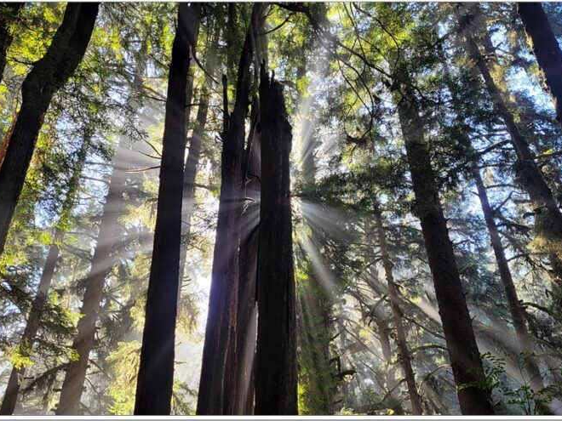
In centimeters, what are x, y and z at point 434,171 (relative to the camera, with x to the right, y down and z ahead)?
(267, -68, 588)

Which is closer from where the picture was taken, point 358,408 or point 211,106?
point 211,106

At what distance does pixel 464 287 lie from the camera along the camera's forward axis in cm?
1438

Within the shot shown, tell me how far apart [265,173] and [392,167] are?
3586 millimetres

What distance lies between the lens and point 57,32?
4.47 m

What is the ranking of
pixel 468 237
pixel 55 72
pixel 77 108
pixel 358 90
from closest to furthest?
pixel 55 72 < pixel 77 108 < pixel 358 90 < pixel 468 237

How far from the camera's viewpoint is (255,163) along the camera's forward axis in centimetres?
581

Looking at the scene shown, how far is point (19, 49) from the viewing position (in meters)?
5.00

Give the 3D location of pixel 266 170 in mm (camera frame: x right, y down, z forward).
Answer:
(-154, -444, 3764)

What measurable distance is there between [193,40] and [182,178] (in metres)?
2.18

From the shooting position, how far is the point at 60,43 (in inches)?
169

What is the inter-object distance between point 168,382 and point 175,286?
2.80 ft

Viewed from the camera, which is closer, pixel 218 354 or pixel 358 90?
pixel 218 354

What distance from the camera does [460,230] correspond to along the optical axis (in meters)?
15.1

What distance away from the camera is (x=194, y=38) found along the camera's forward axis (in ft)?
16.1

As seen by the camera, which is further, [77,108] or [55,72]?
[77,108]

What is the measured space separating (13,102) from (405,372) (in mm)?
11289

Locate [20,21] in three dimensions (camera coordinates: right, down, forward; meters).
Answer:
(-3.66, -2.66, 4.79)

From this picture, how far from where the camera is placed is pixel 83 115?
5.45 metres

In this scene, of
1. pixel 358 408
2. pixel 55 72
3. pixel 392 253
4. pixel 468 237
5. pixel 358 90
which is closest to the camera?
pixel 55 72

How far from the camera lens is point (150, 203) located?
34.8 ft

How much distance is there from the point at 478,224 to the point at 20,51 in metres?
15.5

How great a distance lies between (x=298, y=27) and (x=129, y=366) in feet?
26.8
